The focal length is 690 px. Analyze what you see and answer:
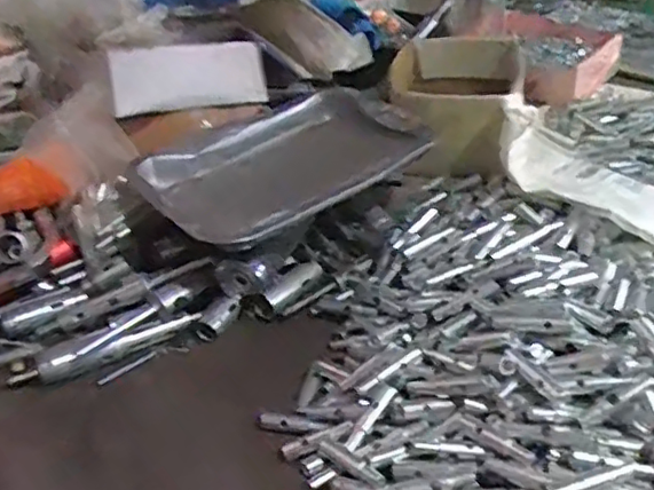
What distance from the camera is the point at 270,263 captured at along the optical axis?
0.59 metres

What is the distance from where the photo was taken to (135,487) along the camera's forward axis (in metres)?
0.56

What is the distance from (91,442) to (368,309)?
0.24 m

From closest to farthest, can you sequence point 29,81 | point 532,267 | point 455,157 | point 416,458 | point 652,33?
point 416,458, point 532,267, point 29,81, point 455,157, point 652,33

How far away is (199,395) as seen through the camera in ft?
1.83

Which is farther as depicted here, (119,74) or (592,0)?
(592,0)

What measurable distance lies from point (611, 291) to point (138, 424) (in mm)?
371

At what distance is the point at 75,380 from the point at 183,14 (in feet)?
1.22

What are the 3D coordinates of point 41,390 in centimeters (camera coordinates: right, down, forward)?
(-21.8, 11.1, 53.1)

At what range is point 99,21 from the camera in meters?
0.64

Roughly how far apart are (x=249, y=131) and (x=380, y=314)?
0.24 meters

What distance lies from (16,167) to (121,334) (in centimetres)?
16.1

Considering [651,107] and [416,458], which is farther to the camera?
[651,107]

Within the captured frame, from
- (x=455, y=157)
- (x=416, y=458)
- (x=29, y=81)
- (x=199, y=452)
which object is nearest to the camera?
(x=416, y=458)

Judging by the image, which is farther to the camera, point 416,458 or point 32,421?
point 32,421

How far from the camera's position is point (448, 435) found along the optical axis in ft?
1.49

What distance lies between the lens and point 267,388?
57.9 centimetres

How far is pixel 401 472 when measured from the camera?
1.419ft

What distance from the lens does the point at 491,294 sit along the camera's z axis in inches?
20.03

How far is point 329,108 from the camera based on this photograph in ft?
2.32

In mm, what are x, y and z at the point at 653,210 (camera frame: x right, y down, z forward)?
(275, -29, 583)

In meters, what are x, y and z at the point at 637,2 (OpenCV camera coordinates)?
(0.544, -0.424, 1.215)

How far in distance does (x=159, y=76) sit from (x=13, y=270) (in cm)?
21.9
